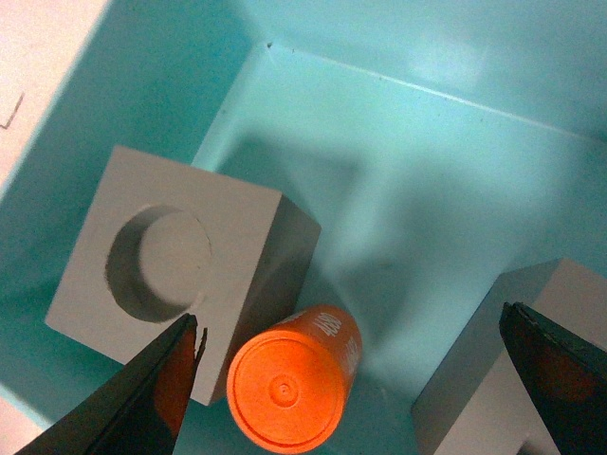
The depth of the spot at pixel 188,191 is 17.2 cm.
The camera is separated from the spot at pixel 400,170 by 23.5 cm.
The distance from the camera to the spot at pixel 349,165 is 24.4 cm.
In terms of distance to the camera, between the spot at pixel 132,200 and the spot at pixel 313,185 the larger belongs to the spot at pixel 313,185.
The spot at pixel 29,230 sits 18.3 cm from the camera.
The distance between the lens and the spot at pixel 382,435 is 20.6 cm.
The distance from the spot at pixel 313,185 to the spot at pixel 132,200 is 11.3 cm.
